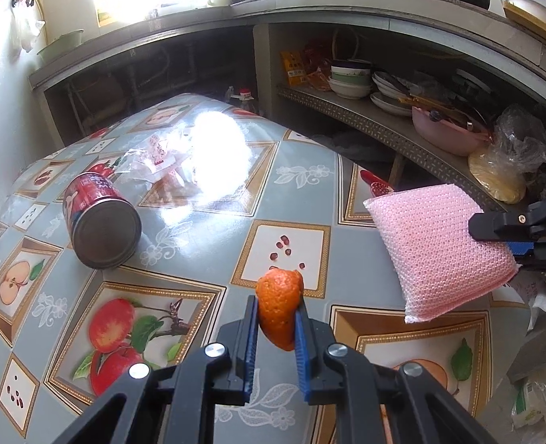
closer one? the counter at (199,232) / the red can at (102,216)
The red can
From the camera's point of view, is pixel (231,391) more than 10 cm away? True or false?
False
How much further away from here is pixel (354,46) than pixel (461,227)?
About 85.0 cm
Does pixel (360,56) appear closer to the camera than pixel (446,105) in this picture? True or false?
False
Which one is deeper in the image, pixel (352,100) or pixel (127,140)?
Pixel (352,100)
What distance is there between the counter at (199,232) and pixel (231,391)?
About 16.4 cm
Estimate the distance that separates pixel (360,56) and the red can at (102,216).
About 133.9 cm
